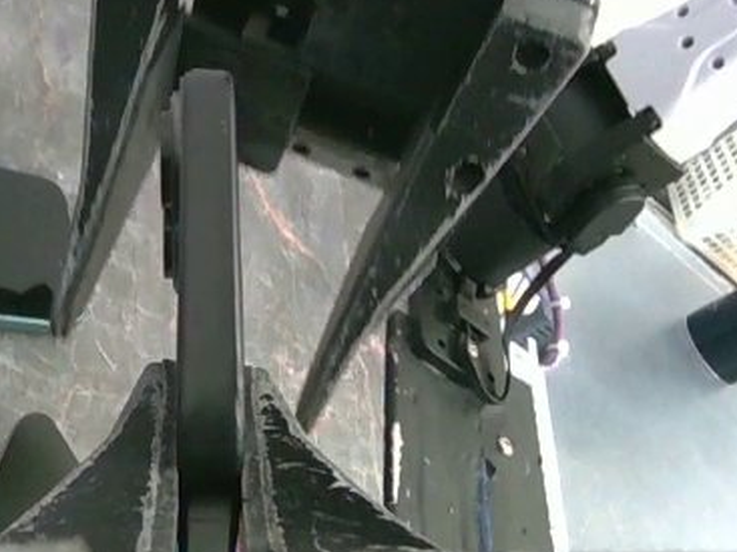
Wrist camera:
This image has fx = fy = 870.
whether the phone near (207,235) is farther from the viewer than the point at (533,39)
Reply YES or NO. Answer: NO.
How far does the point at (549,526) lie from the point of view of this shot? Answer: 0.482 m.
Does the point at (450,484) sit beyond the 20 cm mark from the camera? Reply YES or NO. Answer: YES.
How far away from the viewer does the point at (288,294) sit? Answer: 0.433 m.
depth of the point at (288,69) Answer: 0.240 m.
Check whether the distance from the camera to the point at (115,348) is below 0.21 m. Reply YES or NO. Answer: NO.
